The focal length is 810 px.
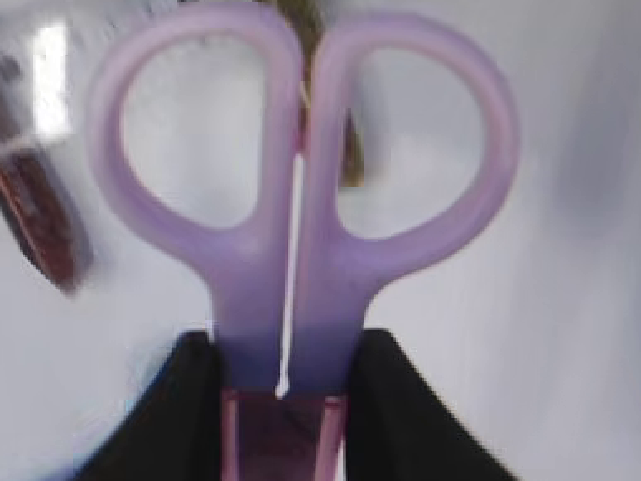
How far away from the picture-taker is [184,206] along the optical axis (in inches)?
8.70

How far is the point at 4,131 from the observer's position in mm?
213

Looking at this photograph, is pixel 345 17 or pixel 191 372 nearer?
pixel 191 372

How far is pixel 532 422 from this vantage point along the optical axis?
222mm

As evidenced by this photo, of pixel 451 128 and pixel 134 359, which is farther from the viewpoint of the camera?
pixel 134 359

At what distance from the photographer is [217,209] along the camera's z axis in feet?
0.721

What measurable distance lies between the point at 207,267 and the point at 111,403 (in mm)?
143

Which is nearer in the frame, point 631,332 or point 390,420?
point 390,420

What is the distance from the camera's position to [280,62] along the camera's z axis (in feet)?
0.321

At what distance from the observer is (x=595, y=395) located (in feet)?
0.717

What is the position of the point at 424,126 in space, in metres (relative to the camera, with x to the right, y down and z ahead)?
(0.027, -0.029, 0.207)

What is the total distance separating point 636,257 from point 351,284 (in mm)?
122

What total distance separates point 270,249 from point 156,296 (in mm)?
126

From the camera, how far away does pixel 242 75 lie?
0.209 metres

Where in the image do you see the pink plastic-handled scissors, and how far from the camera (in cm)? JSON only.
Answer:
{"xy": [328, 297], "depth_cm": 11.3}

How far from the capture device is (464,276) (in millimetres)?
215

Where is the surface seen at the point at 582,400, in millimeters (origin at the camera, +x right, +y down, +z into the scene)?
(68, 41, 219)

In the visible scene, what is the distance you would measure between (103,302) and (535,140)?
0.126 metres
